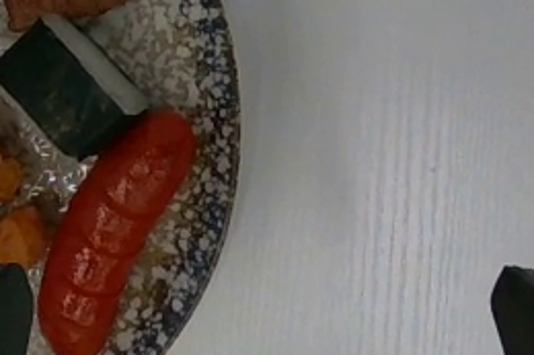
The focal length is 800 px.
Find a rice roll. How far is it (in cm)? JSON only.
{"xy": [54, 72], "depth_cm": 24.0}
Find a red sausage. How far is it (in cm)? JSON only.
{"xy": [122, 200], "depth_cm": 25.9}
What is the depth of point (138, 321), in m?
0.288
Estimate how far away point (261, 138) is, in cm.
29.3
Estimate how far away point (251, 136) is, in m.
0.292
